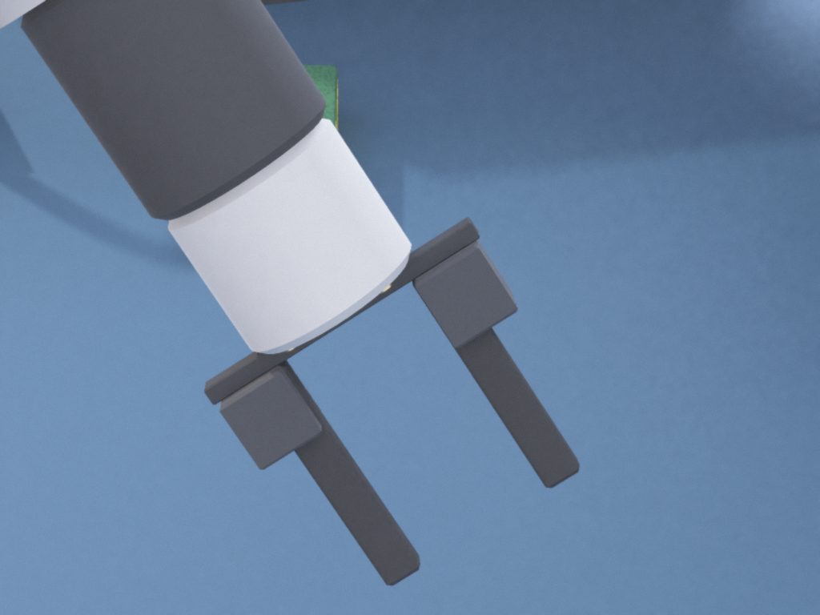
The spot at pixel [439, 294] lies at roughly 25.7 in from the camera.
From the viewpoint of this photo, the spot at pixel [331, 119] is 42.1 in away.
The scene depth at the spot at pixel [219, 37] is 24.2 in.
The depth of the spot at pixel [315, 73] is 43.2 in.
